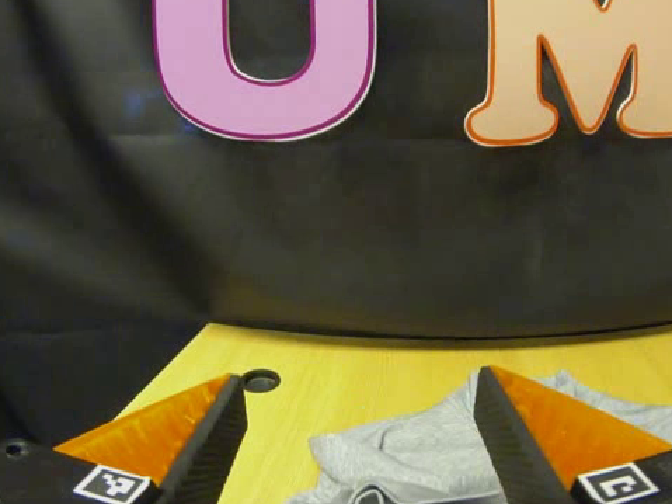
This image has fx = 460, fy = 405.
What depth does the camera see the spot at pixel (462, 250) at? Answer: 51.5 cm
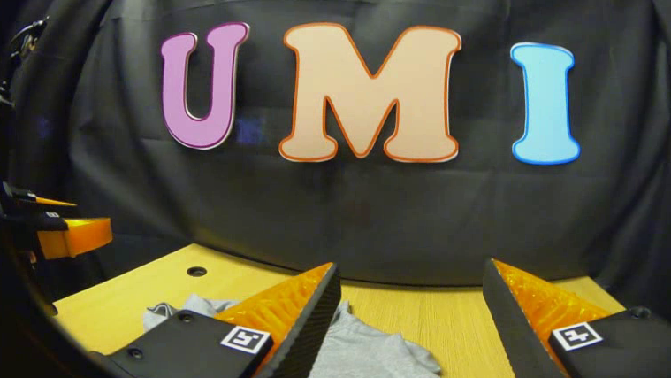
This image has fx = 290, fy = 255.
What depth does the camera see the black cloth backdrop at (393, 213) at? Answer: 53.4 cm
